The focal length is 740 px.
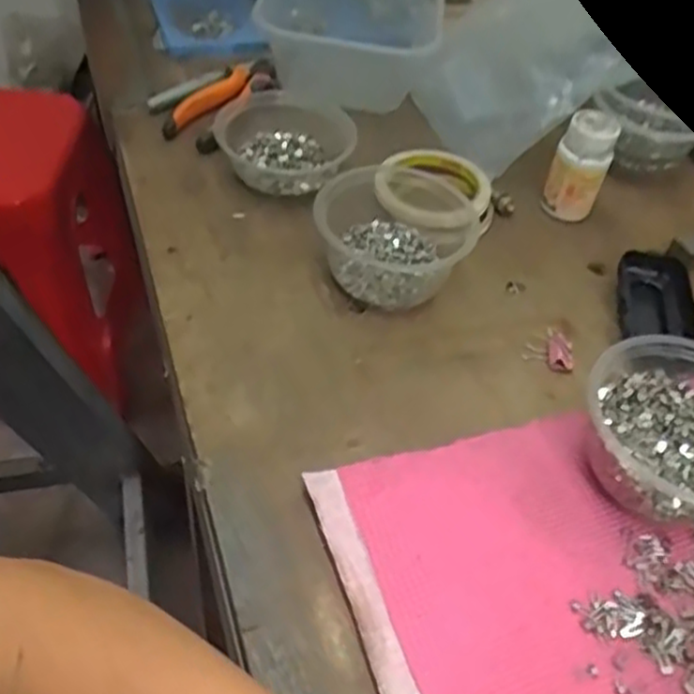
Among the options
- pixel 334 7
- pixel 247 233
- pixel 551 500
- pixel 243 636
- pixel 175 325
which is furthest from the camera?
pixel 334 7

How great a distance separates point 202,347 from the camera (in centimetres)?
50.3

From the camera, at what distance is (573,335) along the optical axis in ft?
1.789

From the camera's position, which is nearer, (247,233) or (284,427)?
(284,427)

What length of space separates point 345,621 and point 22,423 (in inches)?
32.27

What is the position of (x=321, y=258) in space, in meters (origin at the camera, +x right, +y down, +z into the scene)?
(-0.020, -0.069, 0.573)

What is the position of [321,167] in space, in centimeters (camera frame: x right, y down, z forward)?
(-2.1, -14.6, 60.3)

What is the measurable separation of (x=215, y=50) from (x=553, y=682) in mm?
641

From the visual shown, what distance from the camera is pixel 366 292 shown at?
0.532m

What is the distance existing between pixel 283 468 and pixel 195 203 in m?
0.278

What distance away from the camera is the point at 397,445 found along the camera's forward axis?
468mm

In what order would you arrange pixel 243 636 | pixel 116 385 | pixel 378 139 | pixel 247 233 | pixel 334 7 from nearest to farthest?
pixel 243 636
pixel 247 233
pixel 378 139
pixel 334 7
pixel 116 385

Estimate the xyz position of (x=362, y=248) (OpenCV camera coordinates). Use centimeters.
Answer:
(1.2, -7.4, 55.6)

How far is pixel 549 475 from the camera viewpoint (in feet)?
1.468

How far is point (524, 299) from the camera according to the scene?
1.859 feet

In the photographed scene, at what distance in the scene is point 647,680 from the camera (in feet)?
1.223

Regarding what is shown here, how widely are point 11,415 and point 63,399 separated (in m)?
0.069

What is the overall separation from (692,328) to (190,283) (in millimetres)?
365

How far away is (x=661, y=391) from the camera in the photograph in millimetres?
461

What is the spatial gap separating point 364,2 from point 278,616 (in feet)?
2.186

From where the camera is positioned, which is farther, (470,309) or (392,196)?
(392,196)

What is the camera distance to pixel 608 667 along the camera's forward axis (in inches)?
14.79

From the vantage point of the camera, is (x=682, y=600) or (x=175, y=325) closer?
(x=682, y=600)
